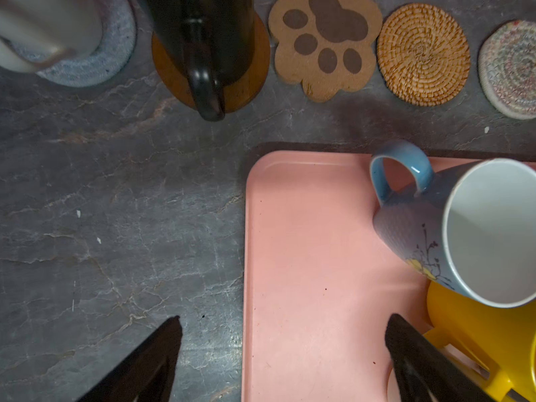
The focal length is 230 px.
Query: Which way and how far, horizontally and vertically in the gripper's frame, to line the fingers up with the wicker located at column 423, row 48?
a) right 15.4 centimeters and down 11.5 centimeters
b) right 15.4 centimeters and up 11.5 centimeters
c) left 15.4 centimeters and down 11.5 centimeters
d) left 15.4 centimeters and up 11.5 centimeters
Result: b
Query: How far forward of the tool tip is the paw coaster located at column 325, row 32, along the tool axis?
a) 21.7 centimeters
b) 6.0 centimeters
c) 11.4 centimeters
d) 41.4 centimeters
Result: a
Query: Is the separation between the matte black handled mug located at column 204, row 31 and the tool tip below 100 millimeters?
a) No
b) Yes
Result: a
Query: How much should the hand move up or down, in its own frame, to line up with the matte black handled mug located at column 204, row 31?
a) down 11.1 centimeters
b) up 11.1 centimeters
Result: b
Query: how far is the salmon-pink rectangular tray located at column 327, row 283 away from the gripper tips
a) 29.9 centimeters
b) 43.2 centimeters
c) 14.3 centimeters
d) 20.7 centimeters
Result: c
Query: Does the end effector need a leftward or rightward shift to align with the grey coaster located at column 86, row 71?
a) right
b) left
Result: b
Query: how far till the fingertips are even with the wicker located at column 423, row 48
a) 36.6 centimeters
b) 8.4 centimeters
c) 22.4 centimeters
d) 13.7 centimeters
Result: c
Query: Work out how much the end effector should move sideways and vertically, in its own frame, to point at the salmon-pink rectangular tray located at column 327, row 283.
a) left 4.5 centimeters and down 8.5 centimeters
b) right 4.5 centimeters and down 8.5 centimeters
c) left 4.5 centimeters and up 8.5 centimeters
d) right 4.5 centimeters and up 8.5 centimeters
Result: b
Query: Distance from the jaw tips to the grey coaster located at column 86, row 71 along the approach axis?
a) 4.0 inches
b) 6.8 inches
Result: b
